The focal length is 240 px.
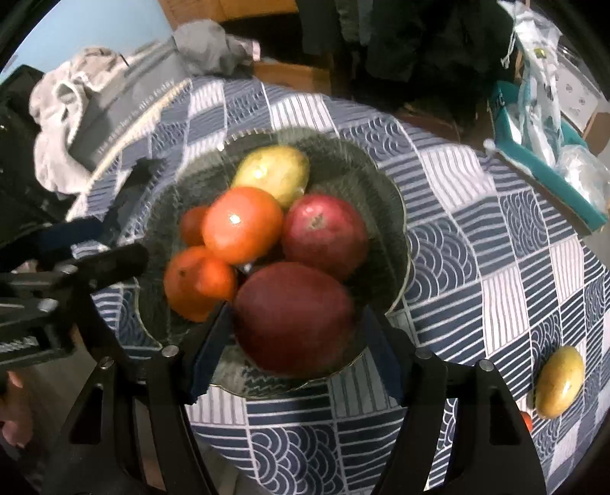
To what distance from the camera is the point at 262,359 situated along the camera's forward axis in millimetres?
105

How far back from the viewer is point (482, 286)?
149 millimetres

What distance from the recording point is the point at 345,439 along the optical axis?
127 millimetres

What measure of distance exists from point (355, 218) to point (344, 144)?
8.4 cm

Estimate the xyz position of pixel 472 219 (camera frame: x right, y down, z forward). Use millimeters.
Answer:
(166, -25, 175)

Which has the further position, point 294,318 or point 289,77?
point 289,77

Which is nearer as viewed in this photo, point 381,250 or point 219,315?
point 219,315

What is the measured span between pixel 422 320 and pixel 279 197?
6.10 inches

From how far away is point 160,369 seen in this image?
2.41 inches

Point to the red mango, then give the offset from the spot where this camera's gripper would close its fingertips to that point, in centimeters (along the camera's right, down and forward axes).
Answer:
(293, 316), offset (-0.2, -0.6, -3.0)

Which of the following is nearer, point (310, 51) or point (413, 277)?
point (413, 277)

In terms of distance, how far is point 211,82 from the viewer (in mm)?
345

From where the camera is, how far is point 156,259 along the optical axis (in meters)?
0.21

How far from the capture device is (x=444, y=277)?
0.16m

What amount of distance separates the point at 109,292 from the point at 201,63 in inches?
26.51

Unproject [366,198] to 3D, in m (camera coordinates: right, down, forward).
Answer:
(0.065, -0.043, 0.204)

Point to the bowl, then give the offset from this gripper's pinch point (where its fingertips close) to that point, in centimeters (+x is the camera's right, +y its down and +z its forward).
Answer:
[396, 236], offset (7.5, -4.4, 3.5)

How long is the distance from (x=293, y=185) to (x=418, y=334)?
0.528 ft

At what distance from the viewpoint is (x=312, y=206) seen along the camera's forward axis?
0.16 meters
